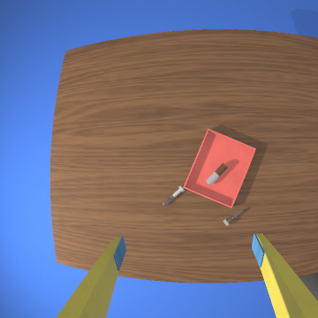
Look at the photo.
<question>Measured only along the gripper's pointing direction, how far away from the fingertips is the battery seen at x=216, y=174?
A) 274 millimeters B) 127 millimeters</question>
<answer>A)</answer>
<question>Depth estimate for the bolt seen at x=174, y=195, please.
A) 1227 millimeters B) 428 millimeters C) 724 millimeters D) 2077 millimeters</question>
<answer>B)</answer>
<question>is it lined up with the bolt seen at x=174, y=195 within 50 millimeters or not
A) Yes B) No</question>
<answer>B)</answer>
<question>How far in front of the tool tip does the tray seen at x=210, y=163 sit along the gripper's pointing direction, ignoring sideways offset?
A) 139 millimeters B) 297 millimeters</question>
<answer>B)</answer>
<question>Need to know: does aligning with the battery seen at x=216, y=174 require a leftward move of the jaws?
A) No B) Yes</question>
<answer>A)</answer>
<question>If I wanted my jaws lined up with the tray seen at x=210, y=163, how far would I slide sideways?
A) 47 millimeters right B) 47 millimeters left</question>
<answer>A)</answer>
